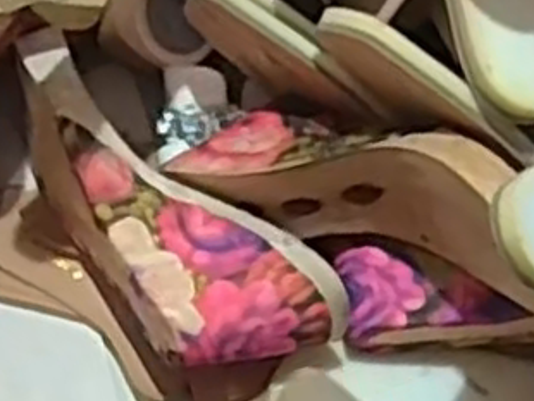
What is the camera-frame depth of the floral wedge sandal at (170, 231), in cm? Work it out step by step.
Opposite edges: (19, 57), (345, 331)
True size across the line of sight ≈ 22.7 cm
Size in the image = √((345 - 19)² + (331 - 57)²) = 426 px
Focal length ≈ 1140 px
Distance from the camera = focal length × true size / size in the image = 1140 × 22.7 / 426 = 60.7 cm
